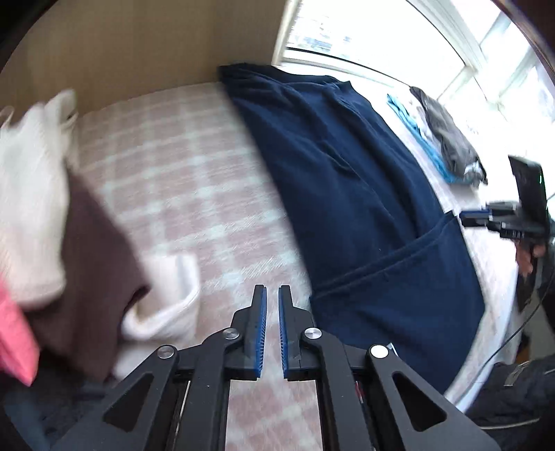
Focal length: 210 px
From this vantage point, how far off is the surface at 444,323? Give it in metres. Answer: ~0.174 meters
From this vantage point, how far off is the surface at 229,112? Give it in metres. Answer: ~0.278 meters
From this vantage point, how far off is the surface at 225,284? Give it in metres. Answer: ~0.185 meters
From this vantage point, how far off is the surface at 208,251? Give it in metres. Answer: ~0.193 meters
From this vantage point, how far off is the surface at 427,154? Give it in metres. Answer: ~0.359 meters
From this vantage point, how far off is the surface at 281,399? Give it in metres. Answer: ~0.152 meters
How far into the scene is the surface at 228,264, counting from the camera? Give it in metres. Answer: ~0.193 meters
